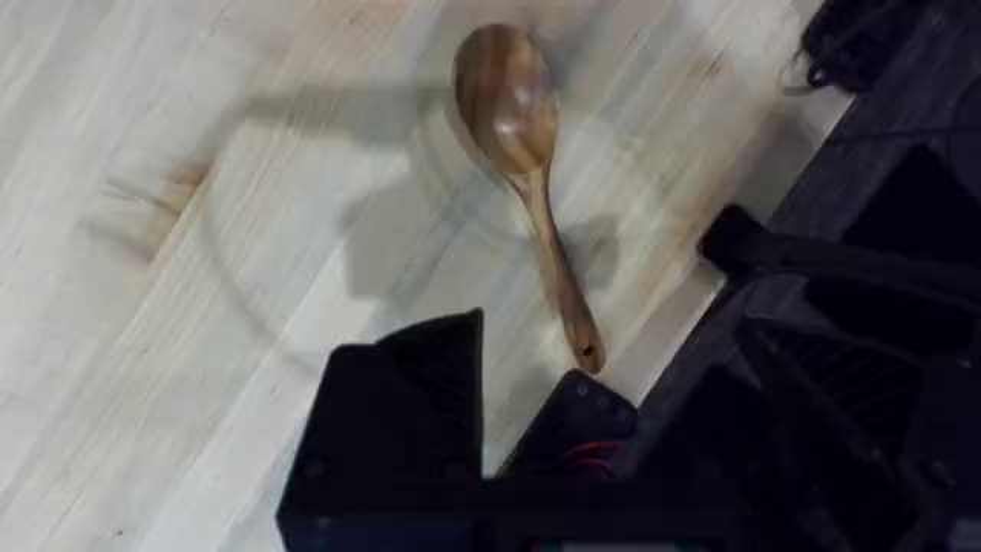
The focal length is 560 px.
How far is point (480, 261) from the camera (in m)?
0.402
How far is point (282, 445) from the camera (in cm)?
39.9
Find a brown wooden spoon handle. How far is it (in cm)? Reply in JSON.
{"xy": [560, 282], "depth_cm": 40.9}
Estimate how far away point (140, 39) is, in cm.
33.6
